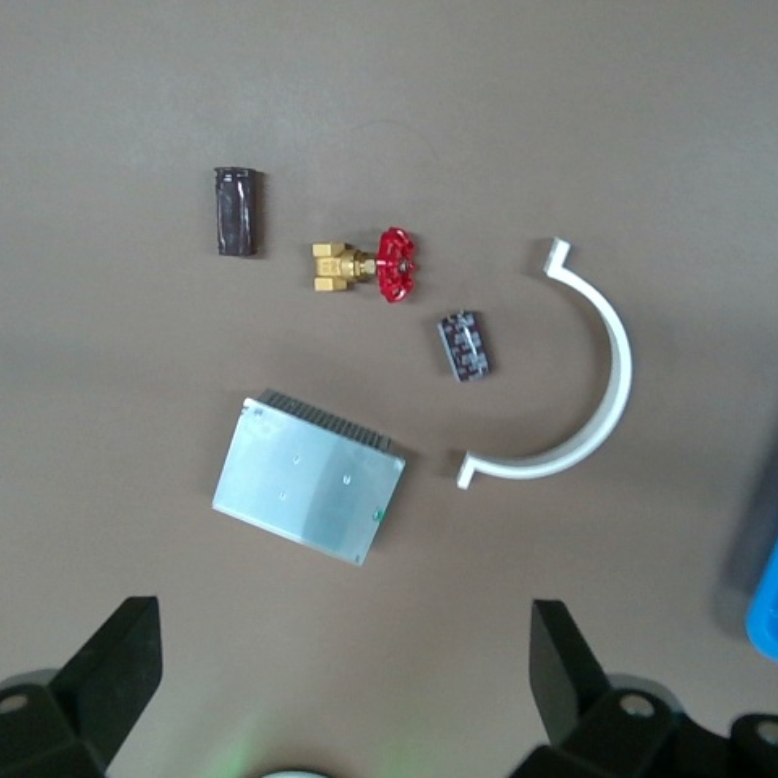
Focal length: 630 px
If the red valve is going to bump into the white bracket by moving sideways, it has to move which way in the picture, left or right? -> right
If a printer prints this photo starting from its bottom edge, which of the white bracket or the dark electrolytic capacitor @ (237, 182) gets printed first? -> the white bracket
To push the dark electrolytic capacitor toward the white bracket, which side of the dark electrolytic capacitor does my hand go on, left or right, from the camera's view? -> left
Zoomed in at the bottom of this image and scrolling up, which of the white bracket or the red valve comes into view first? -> the white bracket
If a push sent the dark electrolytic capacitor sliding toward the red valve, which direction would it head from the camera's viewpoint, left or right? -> right
